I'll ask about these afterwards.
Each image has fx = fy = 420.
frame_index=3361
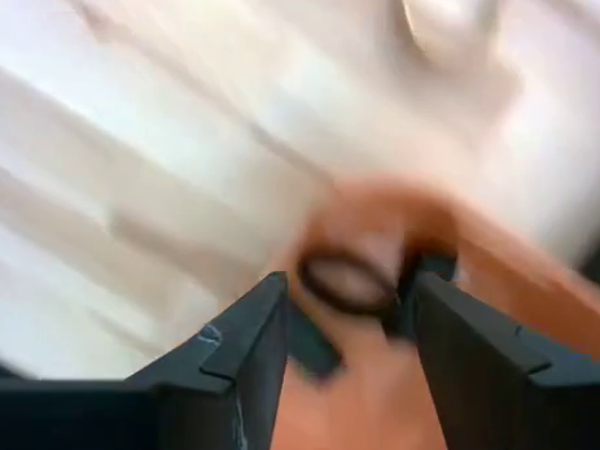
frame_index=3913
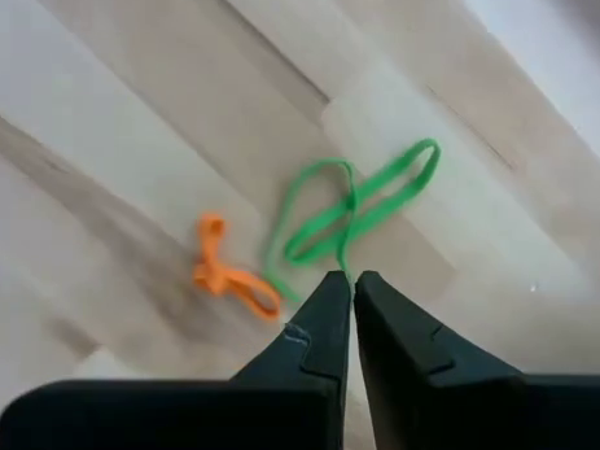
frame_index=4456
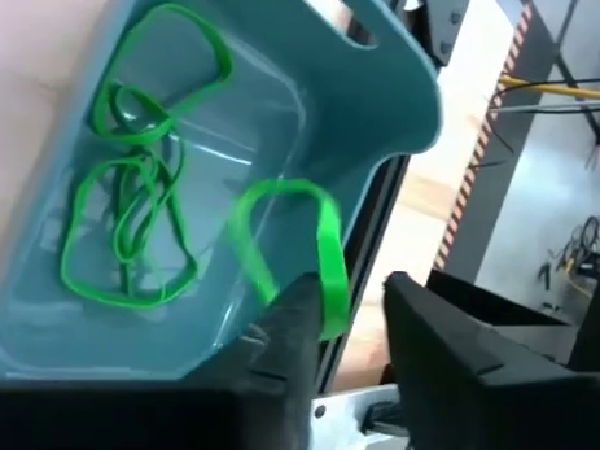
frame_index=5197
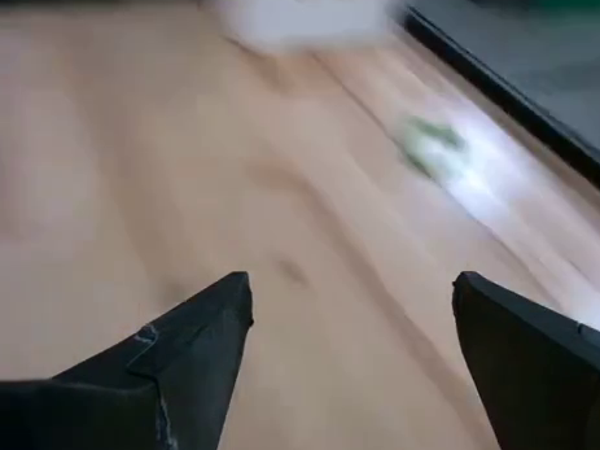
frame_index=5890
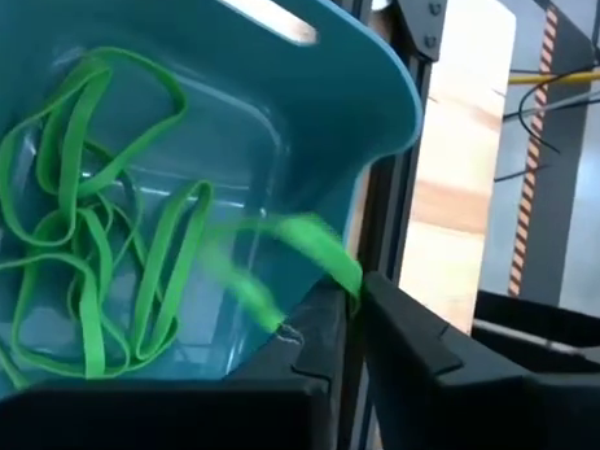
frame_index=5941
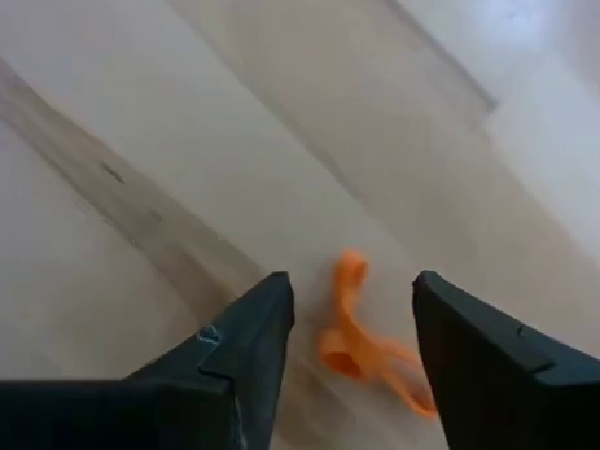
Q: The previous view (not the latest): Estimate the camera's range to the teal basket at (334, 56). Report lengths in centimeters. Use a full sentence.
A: The camera is separated from the teal basket at (334, 56) by 16.3 cm.
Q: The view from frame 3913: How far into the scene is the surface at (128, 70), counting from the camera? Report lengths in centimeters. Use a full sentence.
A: The camera is separated from the surface at (128, 70) by 17.5 cm.
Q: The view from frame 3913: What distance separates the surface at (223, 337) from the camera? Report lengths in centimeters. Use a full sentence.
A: From where the picture was taken, the surface at (223, 337) is about 18.6 cm away.
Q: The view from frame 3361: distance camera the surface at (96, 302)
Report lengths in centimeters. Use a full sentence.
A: The picture puts the surface at (96, 302) at a depth of 23.3 cm.
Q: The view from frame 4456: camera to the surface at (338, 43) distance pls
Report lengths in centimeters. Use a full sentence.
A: Seen from the camera, the surface at (338, 43) lies at a depth of 18.2 cm.
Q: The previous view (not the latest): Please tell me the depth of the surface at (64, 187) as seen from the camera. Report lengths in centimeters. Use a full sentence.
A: The depth of the surface at (64, 187) is 16.6 cm.
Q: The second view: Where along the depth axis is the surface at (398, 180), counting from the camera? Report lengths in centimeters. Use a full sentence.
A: From where the picture was taken, the surface at (398, 180) is about 18.5 cm away.
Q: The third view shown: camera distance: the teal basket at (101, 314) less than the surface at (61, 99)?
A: no
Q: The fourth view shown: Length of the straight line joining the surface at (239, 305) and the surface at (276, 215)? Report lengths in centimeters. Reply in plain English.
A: Straight-line distance, the surface at (239, 305) to the surface at (276, 215): 19.3 cm.
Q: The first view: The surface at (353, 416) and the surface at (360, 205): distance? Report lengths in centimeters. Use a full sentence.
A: The surface at (353, 416) and the surface at (360, 205) are 12.2 cm apart.
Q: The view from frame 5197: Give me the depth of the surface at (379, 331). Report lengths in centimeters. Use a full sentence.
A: Measured from the camera, the surface at (379, 331) is 23.9 cm away.
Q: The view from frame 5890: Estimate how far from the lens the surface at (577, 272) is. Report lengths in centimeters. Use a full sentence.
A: The surface at (577, 272) lies at roughly 224.7 cm from the camera.
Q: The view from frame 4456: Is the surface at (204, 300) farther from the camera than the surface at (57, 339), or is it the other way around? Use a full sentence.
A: In terms of distance to the camera, between the surface at (204, 300) and the surface at (57, 339) the larger belongs to the surface at (204, 300).
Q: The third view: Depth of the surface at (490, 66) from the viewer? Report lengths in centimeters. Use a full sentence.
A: The z-distance from the camera to the surface at (490, 66) is 35.9 cm.
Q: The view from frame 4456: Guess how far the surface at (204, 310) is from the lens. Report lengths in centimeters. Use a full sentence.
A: Looking through the camera, the surface at (204, 310) is about 22.9 cm away.
